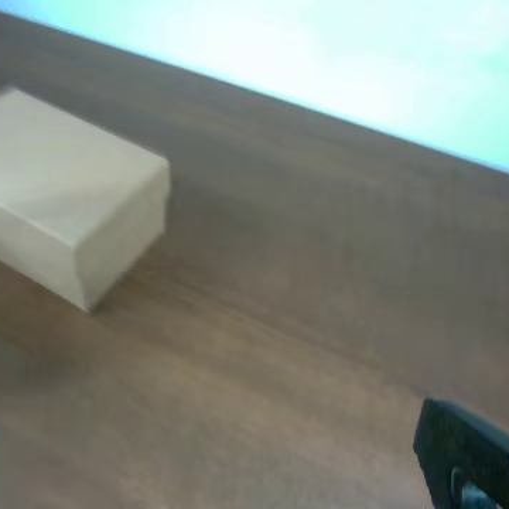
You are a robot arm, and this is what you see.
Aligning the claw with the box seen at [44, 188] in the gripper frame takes 0.137 m to the left and 0.042 m down.
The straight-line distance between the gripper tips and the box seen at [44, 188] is 0.338 m.
